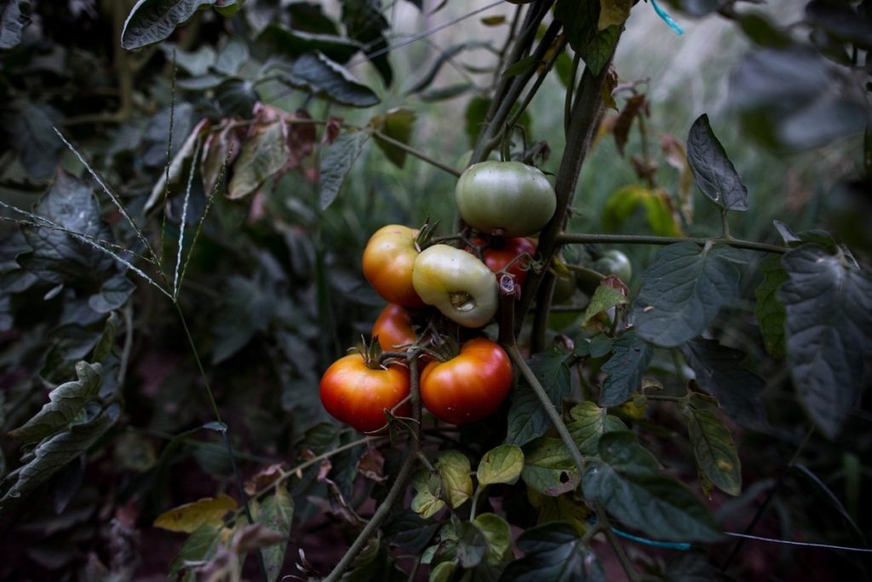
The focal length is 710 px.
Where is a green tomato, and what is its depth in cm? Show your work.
Location: (505, 198)
Edges: (455, 190), (556, 207)
Size in the image = √((556 − 455)² + (207 − 190)²) = 102 px
Actual size ≈ 7.1 cm
Depth = focal length × actual size / size in the image = 710 × 7.1 / 102 = 49.4 cm
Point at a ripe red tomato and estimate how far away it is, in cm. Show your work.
Location: (467, 383)
Edges: (427, 407), (507, 357)
Size in the image = √((507 − 427)² + (407 − 357)²) = 94 px
Actual size ≈ 6.5 cm
Depth = focal length × actual size / size in the image = 710 × 6.5 / 94 = 49.1 cm
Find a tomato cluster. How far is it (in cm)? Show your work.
Location: (446, 292)
Edges: (368, 431), (524, 167)
Size in the image = √((524 − 368)² + (431 − 167)²) = 307 px
Actual size ≈ 21.3 cm
Depth = focal length × actual size / size in the image = 710 × 21.3 / 307 = 49.3 cm
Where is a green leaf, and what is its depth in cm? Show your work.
Location: (646, 492)
Edges: (599, 450), (713, 541)
Size in the image = √((713 − 599)² + (541 − 450)²) = 146 px
Actual size ≈ 8.2 cm
Depth = focal length × actual size / size in the image = 710 × 8.2 / 146 = 39.9 cm
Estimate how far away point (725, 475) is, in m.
0.457
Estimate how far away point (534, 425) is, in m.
0.484
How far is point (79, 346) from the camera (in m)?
0.613
